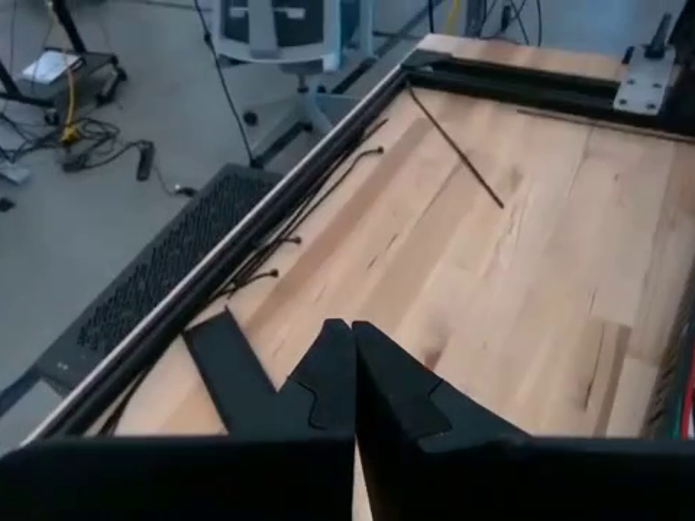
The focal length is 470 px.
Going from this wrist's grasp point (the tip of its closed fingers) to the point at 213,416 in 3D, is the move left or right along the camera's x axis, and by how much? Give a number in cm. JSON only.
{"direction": "left", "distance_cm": 11.4}

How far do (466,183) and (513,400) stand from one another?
27.5 cm

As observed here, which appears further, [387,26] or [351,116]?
[387,26]

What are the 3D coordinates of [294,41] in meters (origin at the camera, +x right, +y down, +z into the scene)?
(-0.188, -0.768, 1.633)

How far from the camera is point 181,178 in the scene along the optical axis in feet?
6.528

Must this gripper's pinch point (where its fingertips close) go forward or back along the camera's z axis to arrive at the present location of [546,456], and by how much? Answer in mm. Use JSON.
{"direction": "back", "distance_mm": 73}

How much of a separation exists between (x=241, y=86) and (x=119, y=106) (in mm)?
678

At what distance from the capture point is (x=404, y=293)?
0.460m

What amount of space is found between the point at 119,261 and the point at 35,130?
46.53 inches

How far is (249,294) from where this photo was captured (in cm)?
46.9

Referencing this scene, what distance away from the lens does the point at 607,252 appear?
48.0cm

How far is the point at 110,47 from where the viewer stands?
9.775 ft

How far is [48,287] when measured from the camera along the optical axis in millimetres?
1606

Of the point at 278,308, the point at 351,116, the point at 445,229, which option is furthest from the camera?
the point at 351,116

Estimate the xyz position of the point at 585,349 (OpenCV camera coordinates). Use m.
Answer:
(0.200, 0.075, 0.409)

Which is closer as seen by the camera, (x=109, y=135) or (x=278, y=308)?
(x=278, y=308)

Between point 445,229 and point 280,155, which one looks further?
point 280,155

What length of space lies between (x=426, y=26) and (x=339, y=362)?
9.931ft

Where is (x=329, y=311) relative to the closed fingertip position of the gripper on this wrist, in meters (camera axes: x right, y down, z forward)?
(-0.020, 0.029, 0.340)

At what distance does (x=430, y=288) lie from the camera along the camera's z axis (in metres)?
0.462

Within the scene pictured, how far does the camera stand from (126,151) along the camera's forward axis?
7.116 feet

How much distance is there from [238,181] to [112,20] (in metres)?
3.089

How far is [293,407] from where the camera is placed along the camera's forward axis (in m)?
0.065

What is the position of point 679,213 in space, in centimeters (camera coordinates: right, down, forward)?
(34.4, -4.9, 51.1)

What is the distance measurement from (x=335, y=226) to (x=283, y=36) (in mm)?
1341

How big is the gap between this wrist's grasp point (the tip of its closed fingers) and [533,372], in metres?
0.332

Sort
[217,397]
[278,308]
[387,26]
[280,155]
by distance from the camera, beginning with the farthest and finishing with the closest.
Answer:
1. [387,26]
2. [280,155]
3. [278,308]
4. [217,397]
